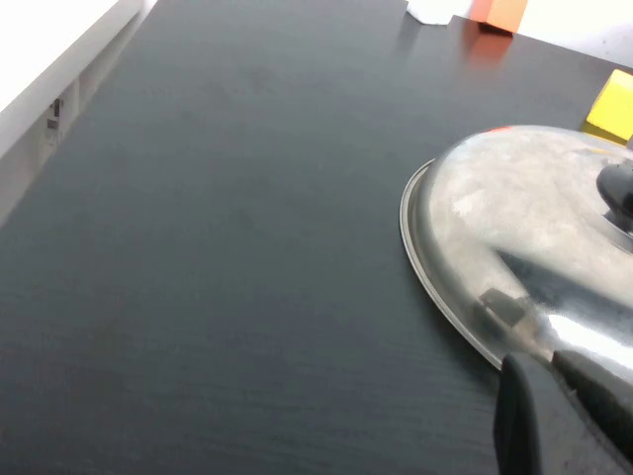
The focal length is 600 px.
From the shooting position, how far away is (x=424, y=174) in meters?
0.343

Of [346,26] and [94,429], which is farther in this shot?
[346,26]

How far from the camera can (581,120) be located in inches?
19.18

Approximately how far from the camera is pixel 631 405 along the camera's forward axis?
3.49 inches

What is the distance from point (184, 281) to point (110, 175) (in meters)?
0.075

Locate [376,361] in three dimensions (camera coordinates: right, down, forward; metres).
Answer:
(0.025, 0.046, 0.238)

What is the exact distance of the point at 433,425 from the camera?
0.731 feet

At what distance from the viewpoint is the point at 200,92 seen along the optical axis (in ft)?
1.195

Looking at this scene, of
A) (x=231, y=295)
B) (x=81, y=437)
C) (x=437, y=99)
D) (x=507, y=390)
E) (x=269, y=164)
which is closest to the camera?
(x=507, y=390)

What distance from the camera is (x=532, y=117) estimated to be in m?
0.466

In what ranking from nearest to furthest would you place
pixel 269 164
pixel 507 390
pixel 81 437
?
pixel 507 390 → pixel 81 437 → pixel 269 164

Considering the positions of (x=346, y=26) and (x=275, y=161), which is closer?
(x=275, y=161)

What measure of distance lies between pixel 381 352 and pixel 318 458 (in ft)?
0.186

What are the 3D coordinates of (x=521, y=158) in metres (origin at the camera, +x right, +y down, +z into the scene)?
(0.109, -0.045, 0.314)

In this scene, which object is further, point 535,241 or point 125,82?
point 125,82

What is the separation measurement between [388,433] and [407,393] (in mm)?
21

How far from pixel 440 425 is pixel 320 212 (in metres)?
0.124

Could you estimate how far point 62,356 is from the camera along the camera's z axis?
205 millimetres

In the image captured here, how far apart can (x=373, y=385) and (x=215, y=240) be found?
0.313ft

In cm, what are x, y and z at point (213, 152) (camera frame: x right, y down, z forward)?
(-5.3, -5.0, 31.9)

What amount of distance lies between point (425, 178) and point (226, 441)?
0.625ft

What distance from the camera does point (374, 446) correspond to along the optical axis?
0.686ft

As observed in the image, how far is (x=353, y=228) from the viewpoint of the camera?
0.988 ft
